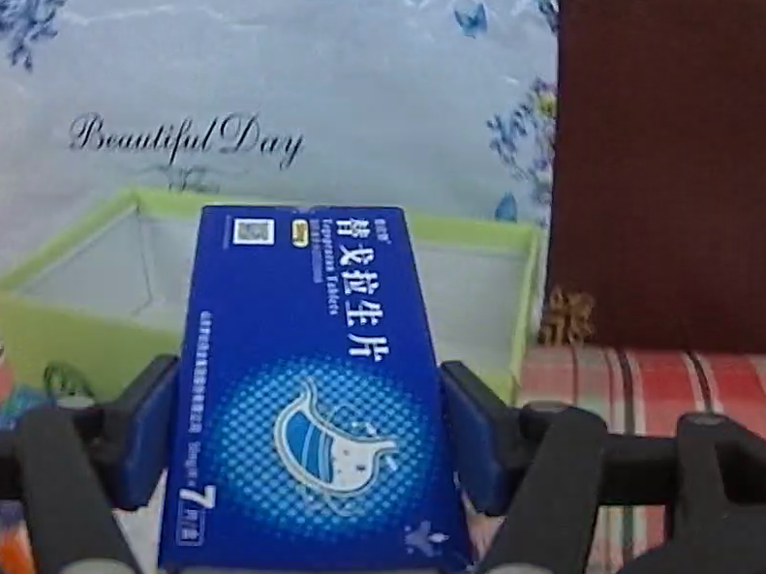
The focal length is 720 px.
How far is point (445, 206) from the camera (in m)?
0.442
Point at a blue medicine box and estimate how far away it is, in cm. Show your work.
Pixel: (307, 433)
Edges: (179, 386), (437, 389)
Size in the image = √((437 - 179)² + (389 - 386)²) = 258 px
True size ≈ 4.7 cm
Depth = focal length · true size / size in the image = 720 · 4.7 / 258 = 13.1 cm
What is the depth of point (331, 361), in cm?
13.3
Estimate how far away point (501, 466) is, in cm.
9.5
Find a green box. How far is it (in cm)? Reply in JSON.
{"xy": [103, 275], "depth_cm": 46.1}
